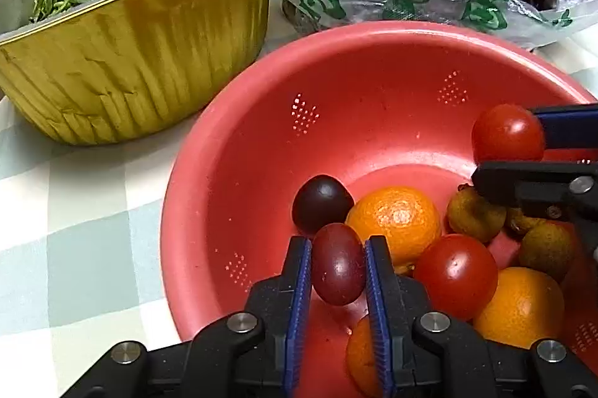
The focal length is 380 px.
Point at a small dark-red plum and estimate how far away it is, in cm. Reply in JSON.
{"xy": [337, 263], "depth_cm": 11.5}
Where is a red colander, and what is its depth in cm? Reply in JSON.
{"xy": [249, 151], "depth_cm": 15.0}
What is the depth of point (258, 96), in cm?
15.4
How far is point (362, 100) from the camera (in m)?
0.19
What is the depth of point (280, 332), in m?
0.08
